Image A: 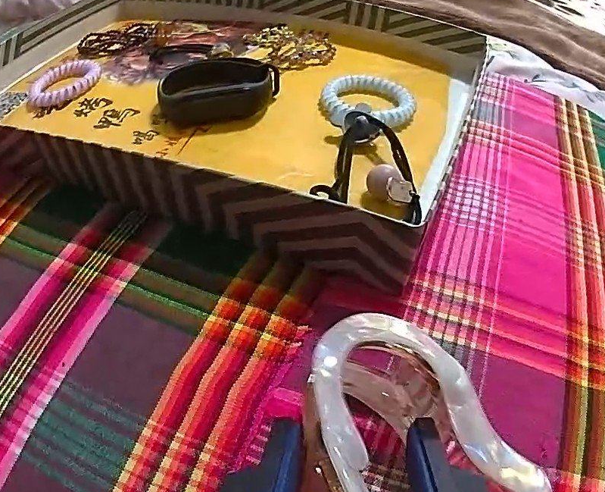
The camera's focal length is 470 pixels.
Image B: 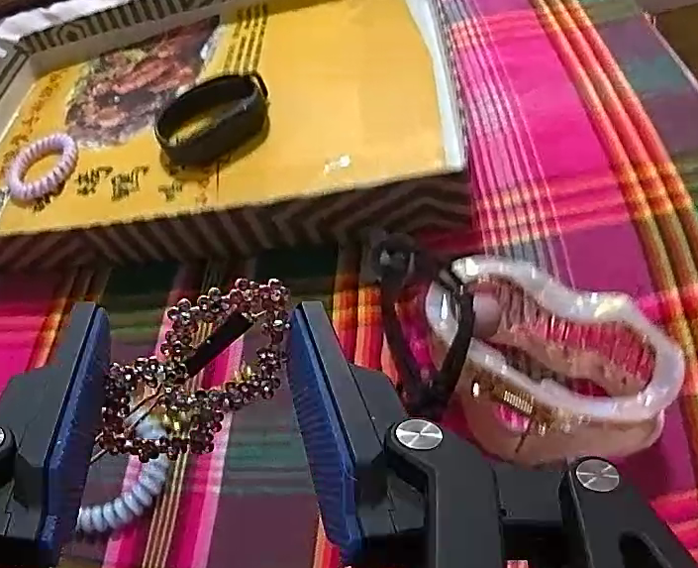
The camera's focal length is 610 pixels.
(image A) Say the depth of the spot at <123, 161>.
6.8 inches from the camera.

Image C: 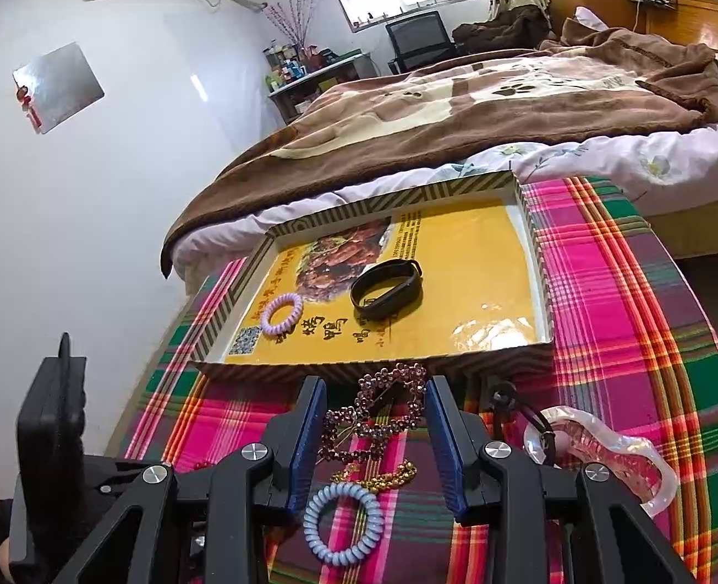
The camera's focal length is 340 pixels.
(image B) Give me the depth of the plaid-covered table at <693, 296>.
8.3 inches or so.

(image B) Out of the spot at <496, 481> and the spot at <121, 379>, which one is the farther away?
The farther one is the spot at <121, 379>.

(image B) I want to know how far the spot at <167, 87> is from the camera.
14.4 inches or so.

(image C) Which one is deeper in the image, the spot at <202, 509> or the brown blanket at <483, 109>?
The brown blanket at <483, 109>, I'd say.

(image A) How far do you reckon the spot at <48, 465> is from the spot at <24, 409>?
About 0.9 inches, straight-line.

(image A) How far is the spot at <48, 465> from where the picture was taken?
The spot at <48, 465> sits about 4.6 inches away.

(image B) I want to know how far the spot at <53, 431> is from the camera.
The spot at <53, 431> sits about 3.0 inches away.

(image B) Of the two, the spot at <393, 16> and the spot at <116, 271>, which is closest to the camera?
That would be the spot at <116, 271>.

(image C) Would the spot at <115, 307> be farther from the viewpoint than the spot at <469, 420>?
yes

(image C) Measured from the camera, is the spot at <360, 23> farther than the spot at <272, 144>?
yes

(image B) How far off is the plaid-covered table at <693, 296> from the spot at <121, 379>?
I get 8.0 inches.

